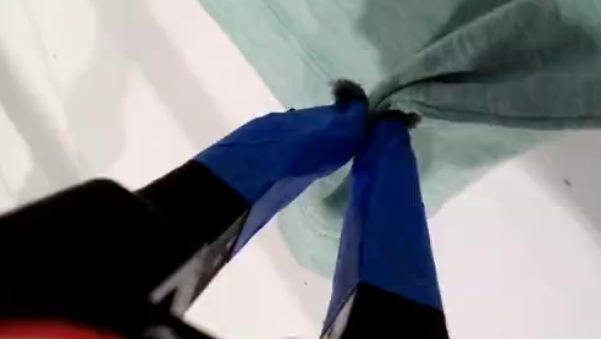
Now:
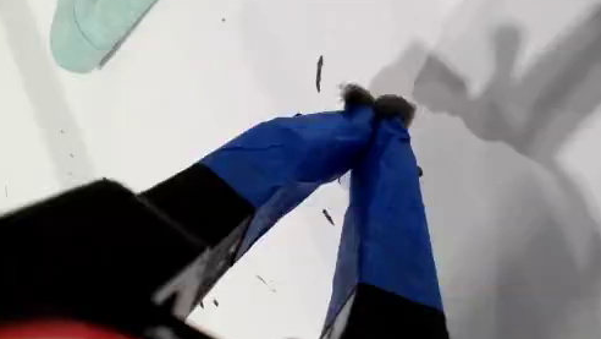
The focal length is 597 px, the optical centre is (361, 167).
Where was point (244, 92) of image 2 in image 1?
[587, 266]
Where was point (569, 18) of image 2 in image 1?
out of view
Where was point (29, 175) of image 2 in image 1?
[256, 284]
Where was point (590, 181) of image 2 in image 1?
out of view
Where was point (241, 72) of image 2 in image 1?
[582, 246]
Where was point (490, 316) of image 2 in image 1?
out of view
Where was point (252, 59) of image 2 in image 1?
out of view
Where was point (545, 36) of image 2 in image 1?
out of view
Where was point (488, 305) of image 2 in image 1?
out of view
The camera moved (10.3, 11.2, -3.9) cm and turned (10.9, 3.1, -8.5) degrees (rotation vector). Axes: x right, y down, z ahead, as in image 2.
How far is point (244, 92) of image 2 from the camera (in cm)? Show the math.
Match in image 1: (587, 266)
Lens distortion: small
With the camera's turn undone = (587, 266) rotated by (-10.9, -3.1, 8.5) degrees = (536, 417)
Shift in y = 417 - 92 = 325 px
Pixels from centre = 417 - 167 = 250 px
Depth = (focal length * move down - pixels from centre * move ahead) / shift = (597 * 11.2 - 250 * (-3.9)) / 325 = (6686.4 - (-975)) / 325 = 7661.4 / 325 = 23.6 cm
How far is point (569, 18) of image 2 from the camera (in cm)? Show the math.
Match in image 1: out of view, so can't triangulate
Estimated depth ~ 16.1 cm
